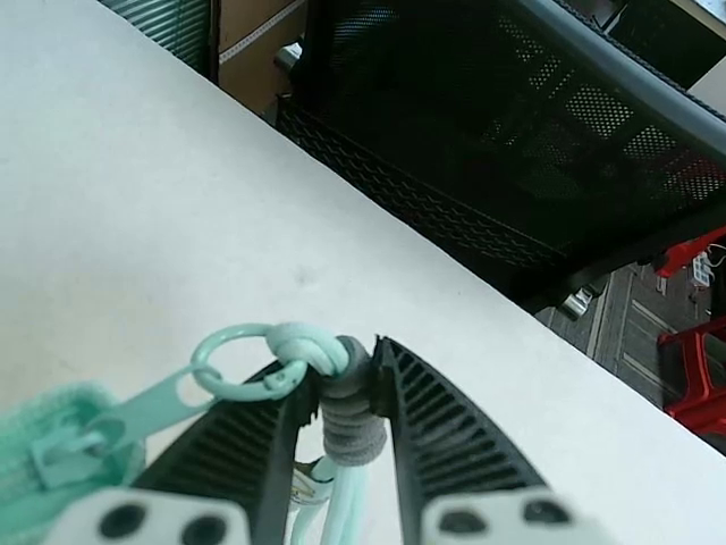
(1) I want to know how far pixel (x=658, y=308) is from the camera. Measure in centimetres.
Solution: About 157.9 cm.
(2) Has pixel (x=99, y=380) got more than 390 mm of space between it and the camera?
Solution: No.
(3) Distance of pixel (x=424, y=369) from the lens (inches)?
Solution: About 4.8 in.
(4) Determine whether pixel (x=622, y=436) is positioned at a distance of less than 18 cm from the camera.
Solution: No.
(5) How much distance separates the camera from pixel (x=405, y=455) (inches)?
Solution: About 3.7 in.
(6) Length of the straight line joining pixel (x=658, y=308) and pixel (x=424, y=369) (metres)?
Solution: About 1.695 m.
